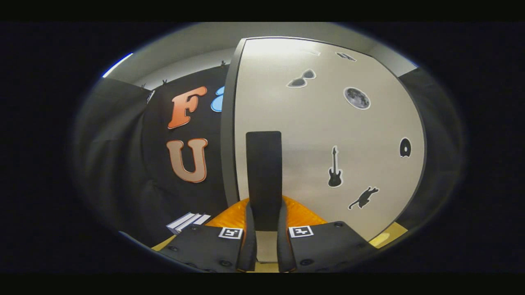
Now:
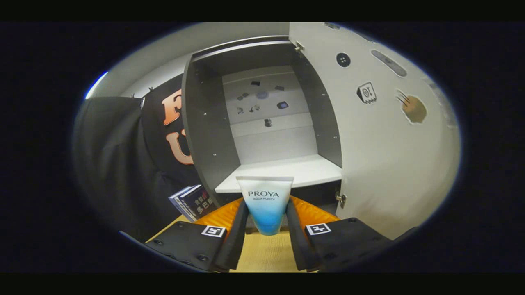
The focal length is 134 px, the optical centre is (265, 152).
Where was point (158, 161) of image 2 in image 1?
[152, 168]
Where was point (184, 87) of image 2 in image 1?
[232, 80]
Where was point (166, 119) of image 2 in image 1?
[172, 122]
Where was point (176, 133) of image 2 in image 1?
[180, 142]
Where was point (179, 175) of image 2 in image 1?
[174, 190]
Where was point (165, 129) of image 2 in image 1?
[168, 134]
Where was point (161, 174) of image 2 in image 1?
[153, 183]
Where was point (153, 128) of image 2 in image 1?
[154, 129]
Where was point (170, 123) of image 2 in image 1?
[176, 127]
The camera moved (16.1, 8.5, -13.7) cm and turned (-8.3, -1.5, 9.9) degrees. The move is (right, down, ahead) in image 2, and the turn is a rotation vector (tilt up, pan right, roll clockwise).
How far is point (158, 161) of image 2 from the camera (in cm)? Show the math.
Match in image 1: (152, 168)
Lens distortion: too large to triangulate
Estimated depth ≈ 99.7 cm
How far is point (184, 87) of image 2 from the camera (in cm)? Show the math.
Match in image 1: (232, 80)
Lens distortion: too large to triangulate
Estimated depth ≈ 28.0 cm
